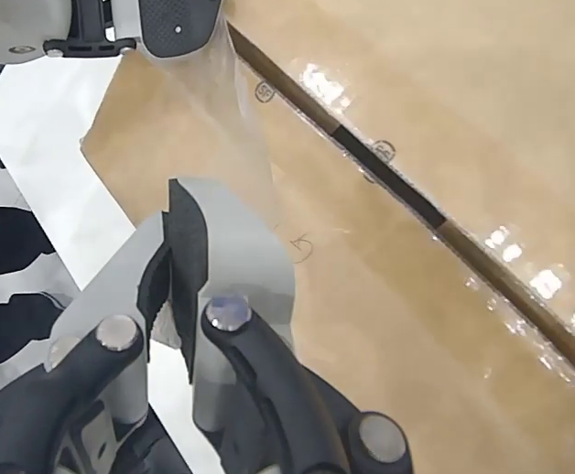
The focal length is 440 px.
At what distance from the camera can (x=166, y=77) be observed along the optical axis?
23.9 cm

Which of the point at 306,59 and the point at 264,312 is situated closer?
the point at 264,312

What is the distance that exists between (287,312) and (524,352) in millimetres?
124

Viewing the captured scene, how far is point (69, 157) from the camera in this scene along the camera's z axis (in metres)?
0.473

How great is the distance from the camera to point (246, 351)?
0.080m

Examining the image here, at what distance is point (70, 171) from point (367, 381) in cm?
40.8

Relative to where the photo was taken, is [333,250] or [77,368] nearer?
[77,368]

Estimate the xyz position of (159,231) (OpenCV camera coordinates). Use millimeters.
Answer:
(-32, 0, 108)

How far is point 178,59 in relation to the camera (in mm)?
189

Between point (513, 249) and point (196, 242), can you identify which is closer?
point (196, 242)

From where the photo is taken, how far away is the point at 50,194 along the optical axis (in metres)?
0.483

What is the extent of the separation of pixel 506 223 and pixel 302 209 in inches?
3.10

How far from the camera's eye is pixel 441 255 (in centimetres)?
19.1

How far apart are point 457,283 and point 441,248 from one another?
0.014 metres

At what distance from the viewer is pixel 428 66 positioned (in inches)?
7.46

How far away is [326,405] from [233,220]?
1.57 inches

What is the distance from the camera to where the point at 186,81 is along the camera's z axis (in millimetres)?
232

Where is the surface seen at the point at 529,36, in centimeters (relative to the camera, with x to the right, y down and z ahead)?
(9.2, -7.6, 18.3)

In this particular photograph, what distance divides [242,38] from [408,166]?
9.9cm

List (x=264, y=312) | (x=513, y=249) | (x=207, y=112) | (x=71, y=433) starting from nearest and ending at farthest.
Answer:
(x=71, y=433)
(x=264, y=312)
(x=513, y=249)
(x=207, y=112)

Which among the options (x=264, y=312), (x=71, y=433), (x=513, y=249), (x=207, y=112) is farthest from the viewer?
(x=207, y=112)

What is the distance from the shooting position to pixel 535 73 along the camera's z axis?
0.595 feet

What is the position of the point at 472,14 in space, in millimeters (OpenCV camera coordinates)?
(74, -88, 187)
